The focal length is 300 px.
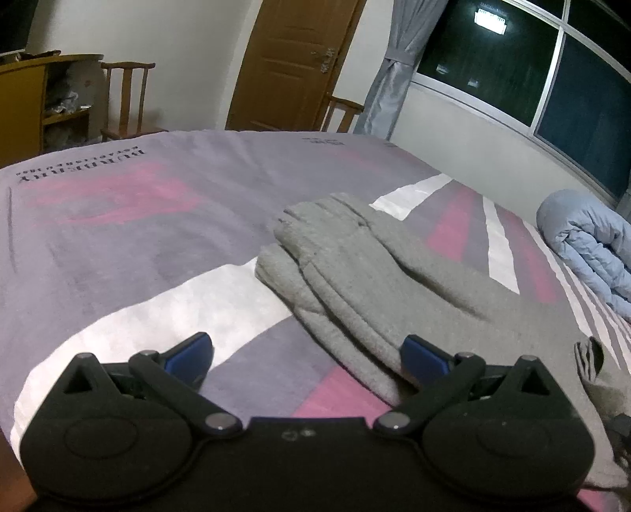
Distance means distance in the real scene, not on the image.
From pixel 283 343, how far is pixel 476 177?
1720mm

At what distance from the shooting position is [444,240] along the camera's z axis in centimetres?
38.7

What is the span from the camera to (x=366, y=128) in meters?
1.515

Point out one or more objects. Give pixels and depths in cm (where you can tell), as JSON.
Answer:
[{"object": "cabinet", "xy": [23, 106]}, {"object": "bed cover", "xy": [118, 220], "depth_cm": 19.4}, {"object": "wooden door", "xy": [287, 63], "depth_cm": 164.1}, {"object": "rolled light-blue duvet", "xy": [587, 244]}]

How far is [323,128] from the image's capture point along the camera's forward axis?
1.736 meters

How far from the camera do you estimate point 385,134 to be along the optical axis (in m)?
1.511

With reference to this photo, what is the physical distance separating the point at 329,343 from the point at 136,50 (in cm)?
192.0

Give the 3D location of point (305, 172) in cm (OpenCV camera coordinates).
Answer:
(-0.5, -14.4, 43.1)

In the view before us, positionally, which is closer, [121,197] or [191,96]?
[121,197]

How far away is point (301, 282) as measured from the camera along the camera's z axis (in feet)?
0.595

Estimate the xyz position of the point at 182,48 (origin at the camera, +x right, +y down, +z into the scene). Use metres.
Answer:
(-0.819, -1.421, 1.374)

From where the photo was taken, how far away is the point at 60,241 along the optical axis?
15.2cm

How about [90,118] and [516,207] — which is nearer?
[90,118]

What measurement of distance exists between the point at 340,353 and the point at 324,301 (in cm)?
3.1

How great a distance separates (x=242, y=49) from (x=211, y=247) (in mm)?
2265

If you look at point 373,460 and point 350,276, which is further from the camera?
point 350,276

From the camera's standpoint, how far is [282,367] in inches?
5.72

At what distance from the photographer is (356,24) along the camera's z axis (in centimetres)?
135.5
